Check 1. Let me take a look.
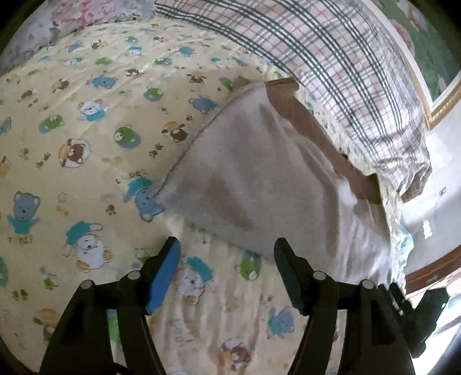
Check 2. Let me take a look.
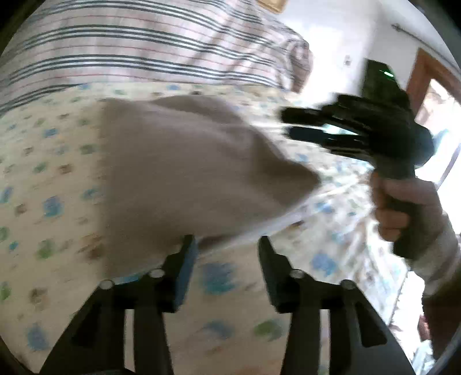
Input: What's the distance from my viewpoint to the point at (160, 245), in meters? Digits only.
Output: 0.146
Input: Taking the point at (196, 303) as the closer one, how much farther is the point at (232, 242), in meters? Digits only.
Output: 0.037
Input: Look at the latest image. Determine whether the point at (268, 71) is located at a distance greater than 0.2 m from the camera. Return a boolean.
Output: true
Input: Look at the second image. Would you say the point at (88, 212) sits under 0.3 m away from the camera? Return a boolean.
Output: true
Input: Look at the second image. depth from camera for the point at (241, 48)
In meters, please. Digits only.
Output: 0.410
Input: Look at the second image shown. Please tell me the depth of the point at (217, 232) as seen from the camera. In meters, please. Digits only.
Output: 0.162
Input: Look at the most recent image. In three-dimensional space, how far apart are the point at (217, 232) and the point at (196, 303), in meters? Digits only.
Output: 0.068
